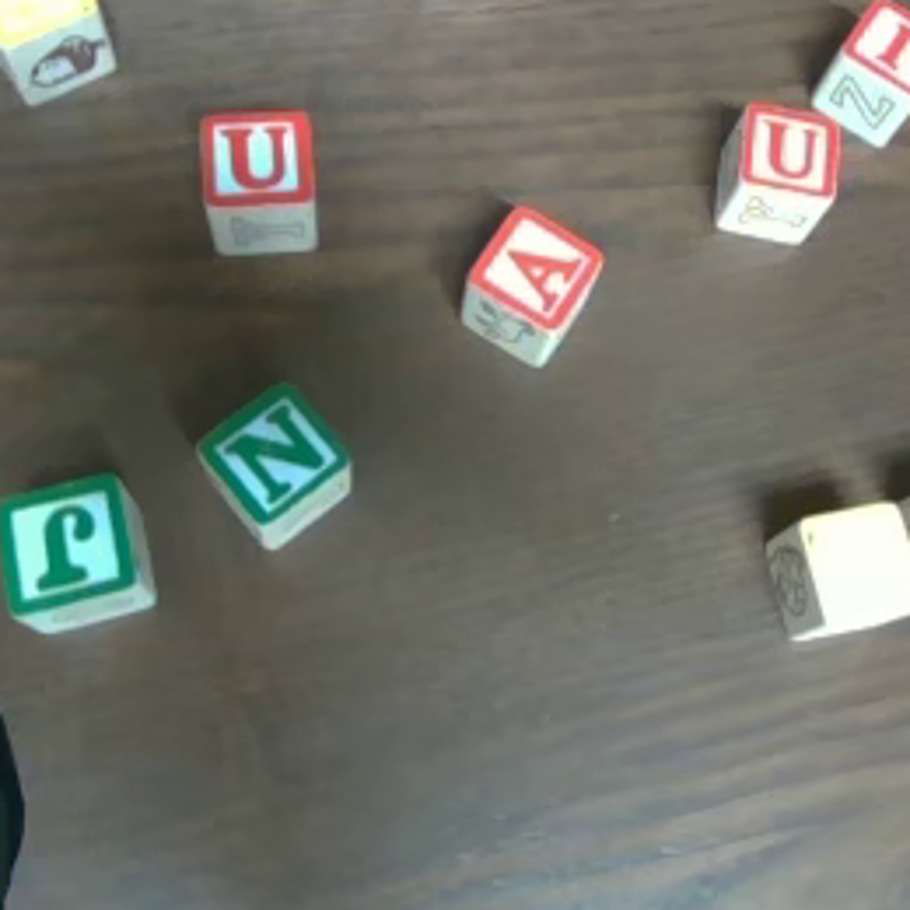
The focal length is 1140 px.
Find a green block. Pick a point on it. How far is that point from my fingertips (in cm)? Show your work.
Where the fingertips would meet: at (545, 772), depth ≈ 9.5 cm
Green block: at (274, 453), depth ≈ 28.9 cm
Forward = object depth − fingertip depth = 28.9 − 9.5 = 19.4 cm
Right of the fingertips ≈ -7.1 cm
Down from the fingertips ≈ -1.3 cm
Total distance = √(forward² + right² + down²) = √(19.4² + (-7.1)² + (-1.3)²) = 20.7 cm
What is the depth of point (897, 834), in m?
0.31
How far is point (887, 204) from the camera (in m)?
0.38
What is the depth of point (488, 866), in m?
0.29
